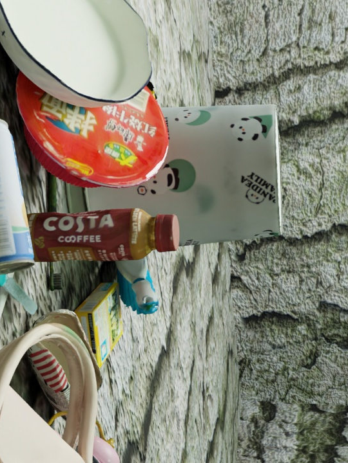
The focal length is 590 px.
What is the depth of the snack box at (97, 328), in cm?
88.1
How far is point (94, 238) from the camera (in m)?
0.627
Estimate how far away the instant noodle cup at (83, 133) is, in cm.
68.9
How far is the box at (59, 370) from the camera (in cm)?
69.1
